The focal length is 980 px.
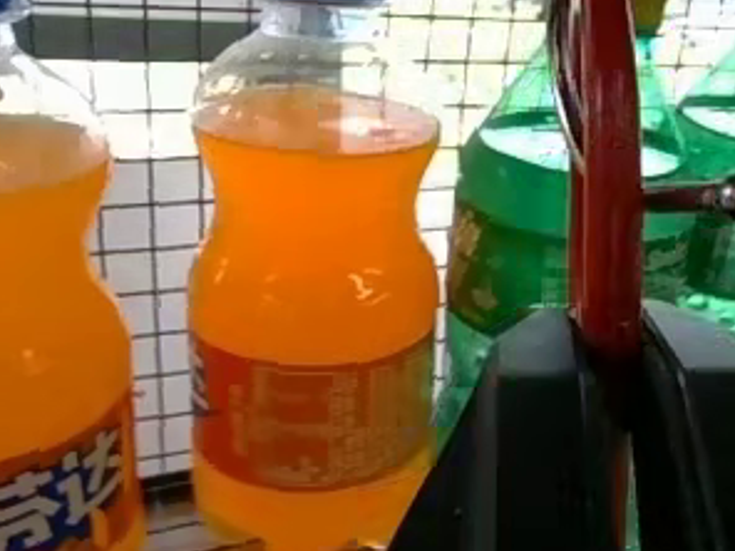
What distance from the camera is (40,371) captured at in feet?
0.672

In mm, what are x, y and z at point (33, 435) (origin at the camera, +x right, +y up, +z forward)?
(-65, -32, 205)

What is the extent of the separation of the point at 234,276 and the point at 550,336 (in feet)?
0.513

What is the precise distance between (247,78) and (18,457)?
0.092m

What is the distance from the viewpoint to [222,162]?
0.226 meters

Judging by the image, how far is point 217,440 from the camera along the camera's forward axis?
0.247m

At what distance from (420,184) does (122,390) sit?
8.3 centimetres

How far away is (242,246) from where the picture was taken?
23.1 centimetres

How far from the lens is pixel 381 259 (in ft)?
0.756

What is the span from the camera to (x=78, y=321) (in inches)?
8.26

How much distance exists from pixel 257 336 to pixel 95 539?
0.056 m

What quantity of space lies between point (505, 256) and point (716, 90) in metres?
0.088

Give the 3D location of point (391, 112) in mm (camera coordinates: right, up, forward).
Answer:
(6, 38, 226)

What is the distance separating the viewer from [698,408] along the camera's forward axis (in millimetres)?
71

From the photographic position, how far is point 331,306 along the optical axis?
22.9cm

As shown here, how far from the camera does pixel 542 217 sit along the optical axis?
0.768ft

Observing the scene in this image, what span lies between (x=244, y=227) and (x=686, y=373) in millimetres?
165

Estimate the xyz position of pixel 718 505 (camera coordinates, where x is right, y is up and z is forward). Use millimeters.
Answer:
(24, -16, 64)
